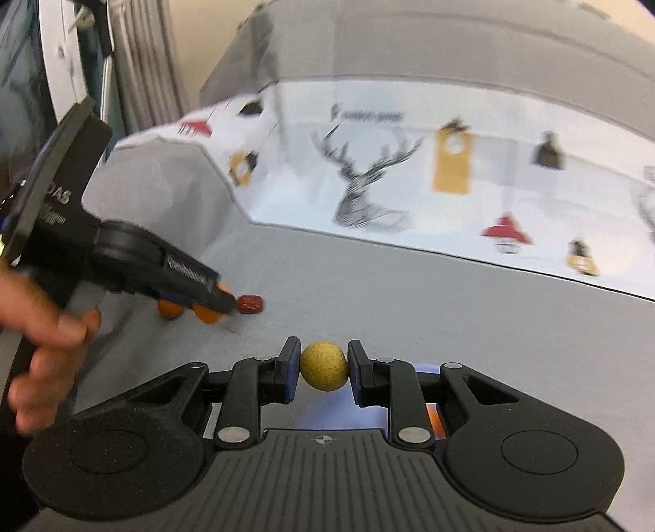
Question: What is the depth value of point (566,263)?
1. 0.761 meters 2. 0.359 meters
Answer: 2

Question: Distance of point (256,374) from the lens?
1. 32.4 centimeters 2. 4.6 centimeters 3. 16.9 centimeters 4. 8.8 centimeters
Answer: 4

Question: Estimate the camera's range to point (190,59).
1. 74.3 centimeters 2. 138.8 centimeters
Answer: 1

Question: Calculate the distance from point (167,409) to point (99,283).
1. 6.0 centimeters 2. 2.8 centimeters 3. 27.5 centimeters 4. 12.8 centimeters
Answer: 4

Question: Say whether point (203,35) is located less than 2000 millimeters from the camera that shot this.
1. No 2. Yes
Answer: 2

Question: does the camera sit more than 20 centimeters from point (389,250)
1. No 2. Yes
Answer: 2

